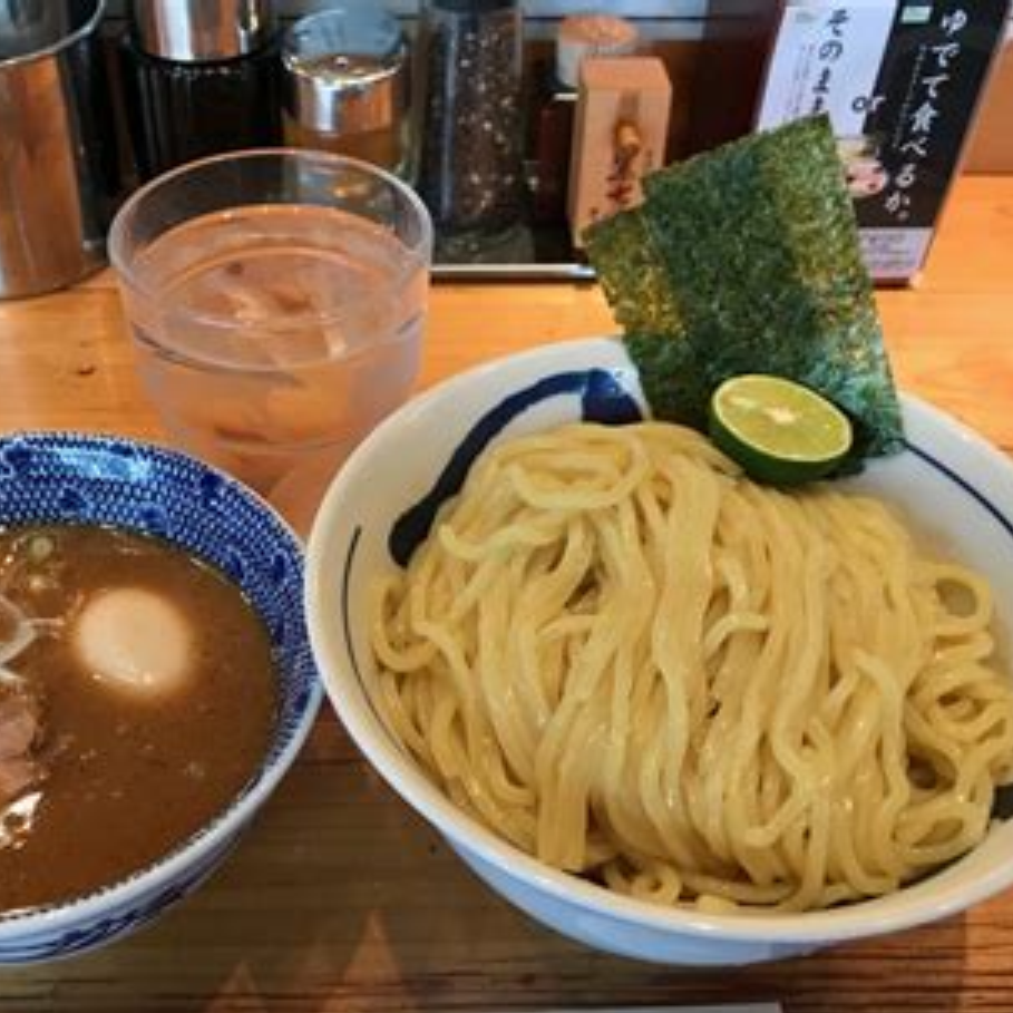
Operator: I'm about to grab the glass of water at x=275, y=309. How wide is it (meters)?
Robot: Close to 0.086 meters.
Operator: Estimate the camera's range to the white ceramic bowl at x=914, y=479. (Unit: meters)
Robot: It's 0.536 meters away.
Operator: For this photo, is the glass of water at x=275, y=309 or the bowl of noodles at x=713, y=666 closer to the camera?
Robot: The bowl of noodles, it seems.
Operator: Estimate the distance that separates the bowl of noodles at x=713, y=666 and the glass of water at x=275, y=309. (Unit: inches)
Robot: The distance is about 7.6 inches.
